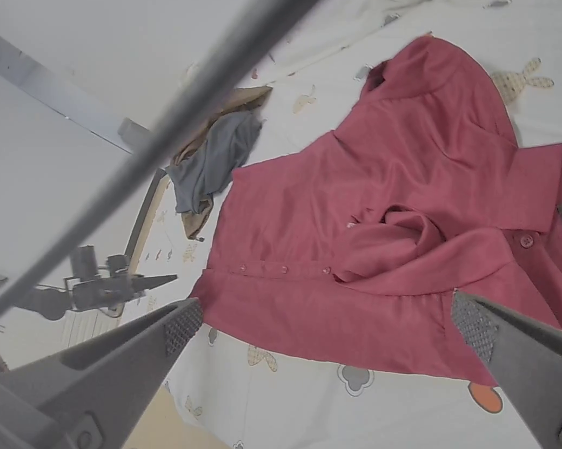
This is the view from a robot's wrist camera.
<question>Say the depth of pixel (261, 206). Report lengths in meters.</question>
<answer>About 0.551 m</answer>
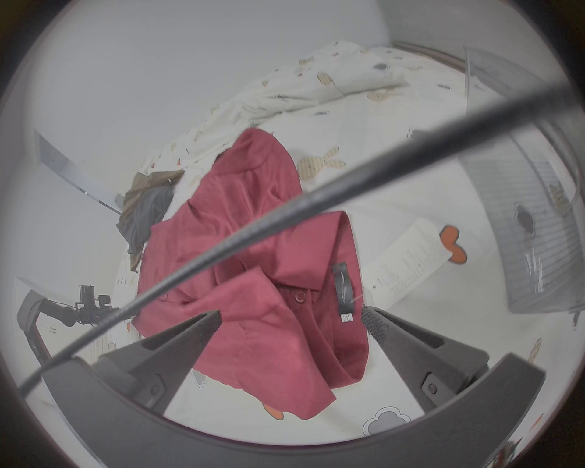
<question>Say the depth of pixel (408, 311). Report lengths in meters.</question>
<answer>About 0.119 m</answer>
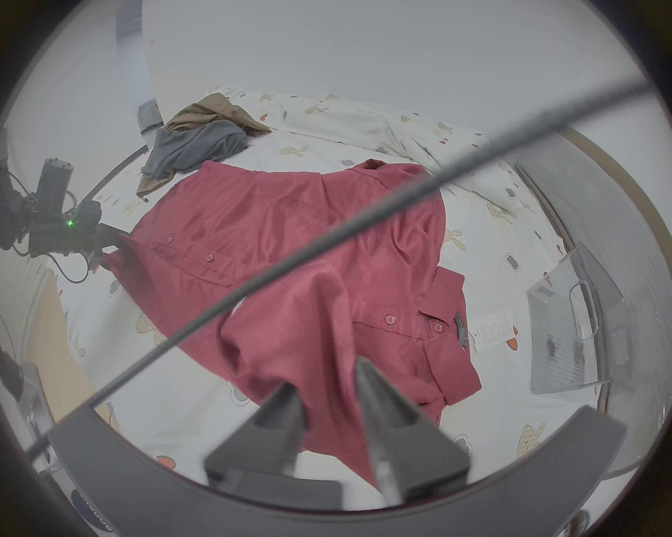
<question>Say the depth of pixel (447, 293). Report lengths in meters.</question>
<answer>About 0.224 m</answer>
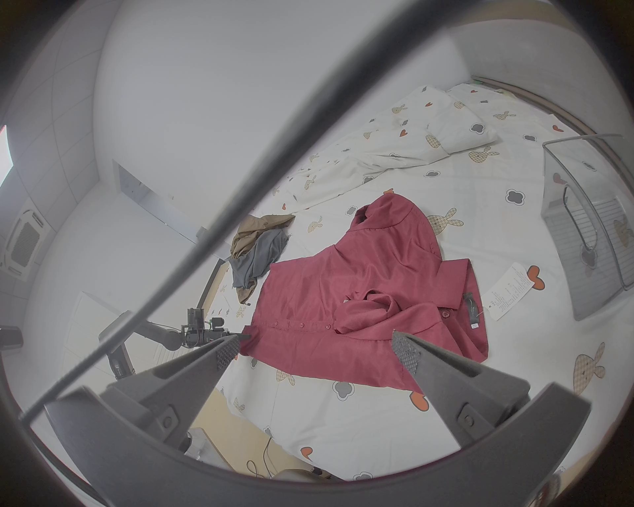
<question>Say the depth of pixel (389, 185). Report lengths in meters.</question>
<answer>About 0.502 m</answer>
